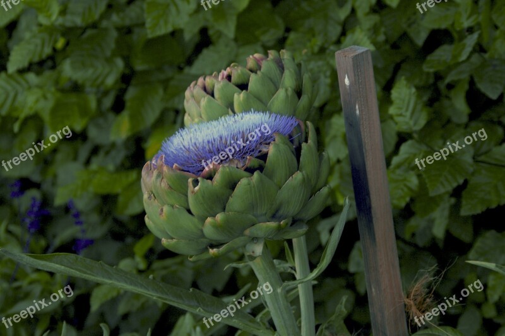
Prompt: distance the artichoke bud at (252, 89) and the broad green leaf at (326, 251)
[a] 31 cm [b] 21 cm [c] 9 cm [d] 14 cm
Response: d

